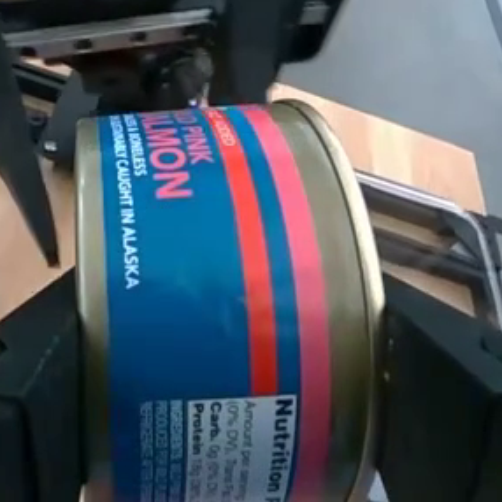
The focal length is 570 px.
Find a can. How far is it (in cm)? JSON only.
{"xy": [230, 292], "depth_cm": 8.1}
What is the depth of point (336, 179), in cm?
9.1
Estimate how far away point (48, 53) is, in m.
0.195
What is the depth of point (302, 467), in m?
0.085
